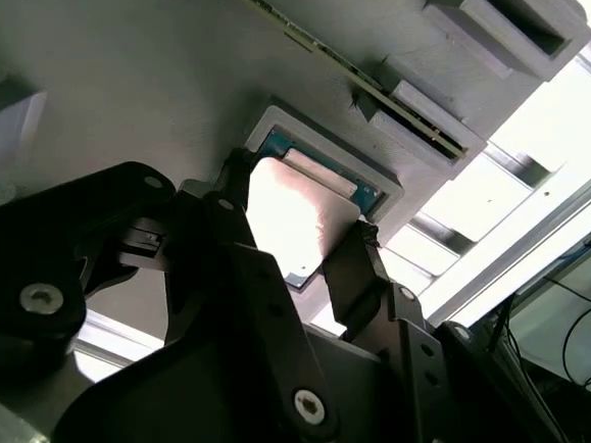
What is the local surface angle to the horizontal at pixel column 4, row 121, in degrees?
87 degrees
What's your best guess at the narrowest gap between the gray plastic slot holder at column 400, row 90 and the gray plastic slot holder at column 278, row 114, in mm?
12 mm
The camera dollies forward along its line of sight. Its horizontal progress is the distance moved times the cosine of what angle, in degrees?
55 degrees
